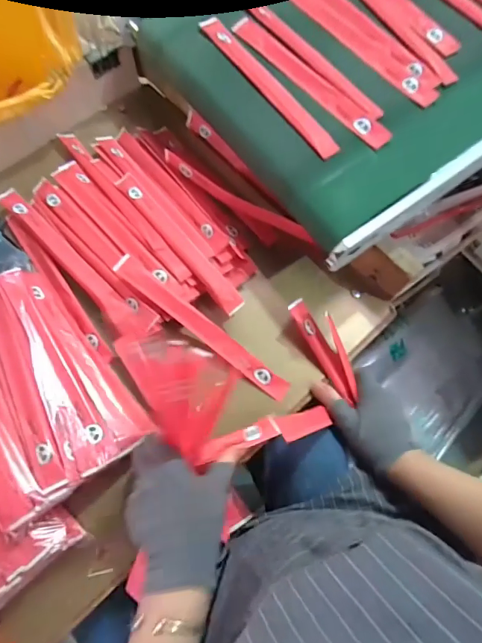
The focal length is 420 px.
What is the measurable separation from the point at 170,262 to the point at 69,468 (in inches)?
9.58

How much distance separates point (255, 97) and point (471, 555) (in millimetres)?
521

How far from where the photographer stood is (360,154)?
1.512ft

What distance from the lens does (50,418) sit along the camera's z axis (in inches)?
16.14

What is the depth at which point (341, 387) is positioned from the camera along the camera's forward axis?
19.08 inches

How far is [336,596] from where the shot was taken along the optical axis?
229mm

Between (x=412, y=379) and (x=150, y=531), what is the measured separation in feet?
2.69

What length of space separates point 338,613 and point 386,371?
826 mm

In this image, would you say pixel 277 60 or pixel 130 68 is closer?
pixel 277 60

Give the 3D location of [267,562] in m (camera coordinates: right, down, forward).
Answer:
(0.023, 0.209, 0.363)

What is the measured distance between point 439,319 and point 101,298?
2.831 ft

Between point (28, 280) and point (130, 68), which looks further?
point (130, 68)

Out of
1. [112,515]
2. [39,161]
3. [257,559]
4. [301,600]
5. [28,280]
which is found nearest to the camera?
[301,600]

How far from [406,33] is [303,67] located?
14.3cm

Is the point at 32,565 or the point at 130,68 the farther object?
the point at 130,68

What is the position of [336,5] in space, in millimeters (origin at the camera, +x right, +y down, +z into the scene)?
(121, -398, 529)

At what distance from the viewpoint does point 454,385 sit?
1.02m

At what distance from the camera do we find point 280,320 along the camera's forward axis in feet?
1.71

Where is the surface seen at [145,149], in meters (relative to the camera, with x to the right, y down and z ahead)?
(-0.127, -0.229, 0.560)

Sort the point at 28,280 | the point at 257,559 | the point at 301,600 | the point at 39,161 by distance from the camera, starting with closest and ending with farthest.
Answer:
the point at 301,600, the point at 257,559, the point at 28,280, the point at 39,161

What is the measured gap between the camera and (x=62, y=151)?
583mm

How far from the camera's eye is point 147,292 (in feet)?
1.58

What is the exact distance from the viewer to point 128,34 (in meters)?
0.54
